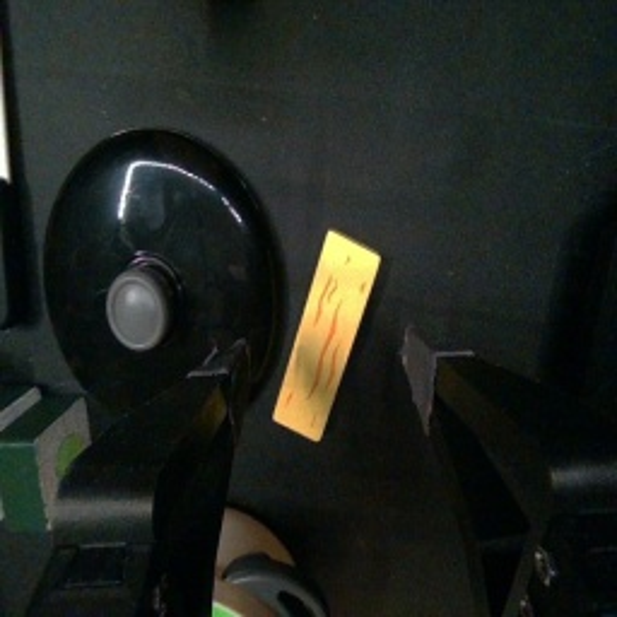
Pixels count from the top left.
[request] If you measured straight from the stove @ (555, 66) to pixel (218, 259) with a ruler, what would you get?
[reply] This photo doesn't show any stove.
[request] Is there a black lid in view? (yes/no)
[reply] Yes
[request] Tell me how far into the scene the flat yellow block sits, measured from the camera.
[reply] 18 cm
